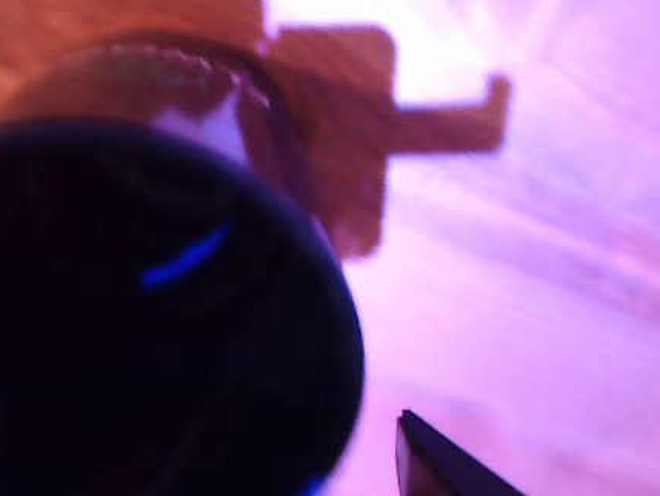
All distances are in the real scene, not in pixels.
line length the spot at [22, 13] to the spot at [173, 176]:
53 millimeters
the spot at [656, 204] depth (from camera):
211 millimeters
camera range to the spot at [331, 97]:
188 millimeters
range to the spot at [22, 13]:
172 millimeters
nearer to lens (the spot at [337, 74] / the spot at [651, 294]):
The spot at [337, 74]
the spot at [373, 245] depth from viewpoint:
206 millimeters
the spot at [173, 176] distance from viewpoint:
185 millimeters
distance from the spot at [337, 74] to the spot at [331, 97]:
6 millimeters
